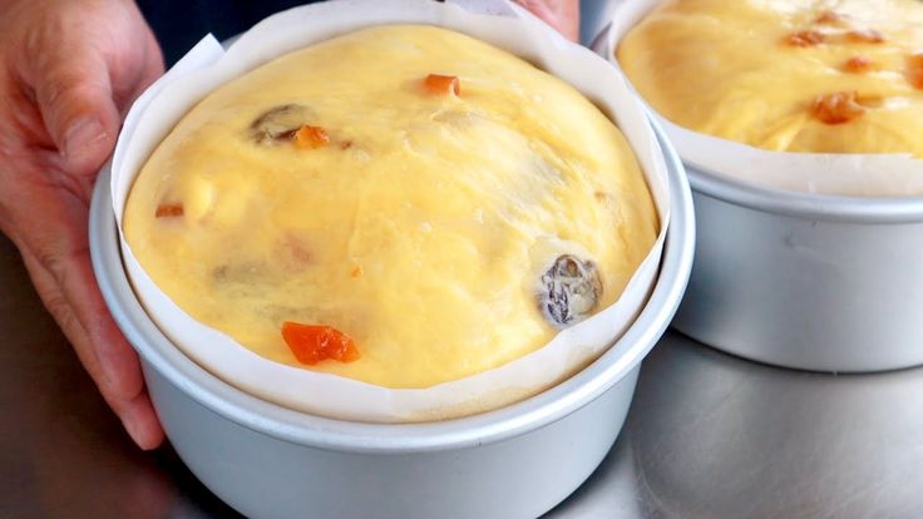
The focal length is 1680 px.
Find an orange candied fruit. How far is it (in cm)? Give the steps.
Position in the image: (319, 344)
Edge pixels: (282, 335), (360, 355)
Size in pixels = √((360 − 282)² + (355 − 335)²) = 81 px
Physical size ≈ 2.5 cm
Depth = focal length × physical size ÷ size in pixels = 1680 × 2.5 ÷ 81 = 51.9 cm
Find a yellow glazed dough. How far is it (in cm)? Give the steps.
Position in the image: (391, 203)
Edge pixels: (124, 218), (647, 192)
Size in pixels = √((647 − 124)² + (218 − 192)²) = 524 px
Physical size ≈ 17.2 cm
Depth = focal length × physical size ÷ size in pixels = 1680 × 17.2 ÷ 524 = 55.1 cm
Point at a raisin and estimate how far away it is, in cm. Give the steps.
Position in the image: (569, 291)
Edge pixels: (554, 325), (583, 261)
Size in pixels = √((583 − 554)² + (325 − 261)²) = 70 px
Physical size ≈ 2.3 cm
Depth = focal length × physical size ÷ size in pixels = 1680 × 2.3 ÷ 70 = 55.2 cm
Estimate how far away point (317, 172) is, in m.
0.553
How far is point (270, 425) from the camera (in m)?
0.505
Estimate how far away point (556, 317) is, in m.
0.537
